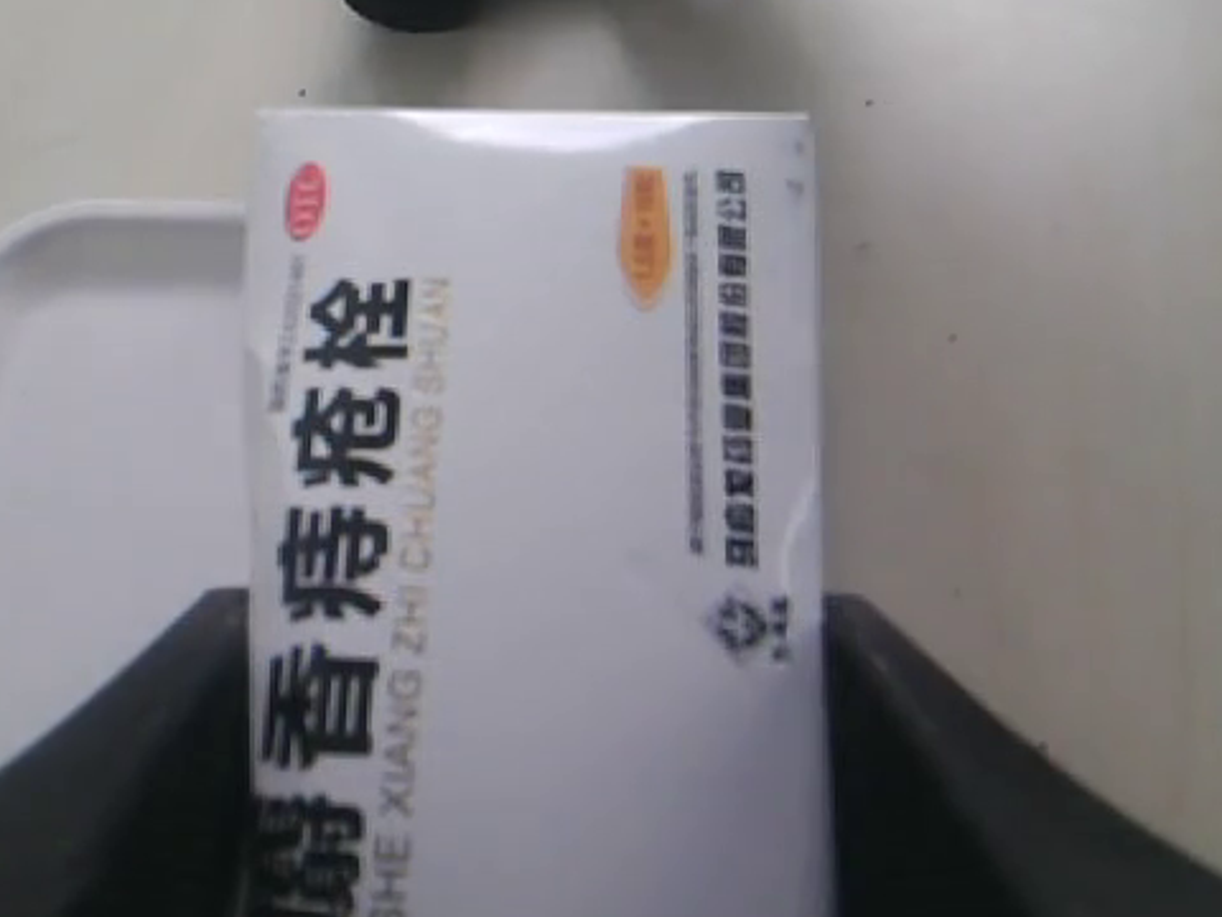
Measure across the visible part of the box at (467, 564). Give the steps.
Real span: about 4.6 cm
Edge pixels: (255, 564), (818, 564)
Span in pixels = 818 - 255 = 563 px
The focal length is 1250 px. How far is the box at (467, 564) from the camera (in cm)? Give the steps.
Distance = focal length * real span / span in pixels = 1250 * 4.6 / 563 = 10.2 cm
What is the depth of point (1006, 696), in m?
0.223
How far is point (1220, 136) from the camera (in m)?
0.283
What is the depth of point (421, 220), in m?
0.112
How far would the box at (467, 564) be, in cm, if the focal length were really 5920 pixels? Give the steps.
Distance = focal length * real span / span in pixels = 5920 * 4.6 / 563 = 48.4 cm
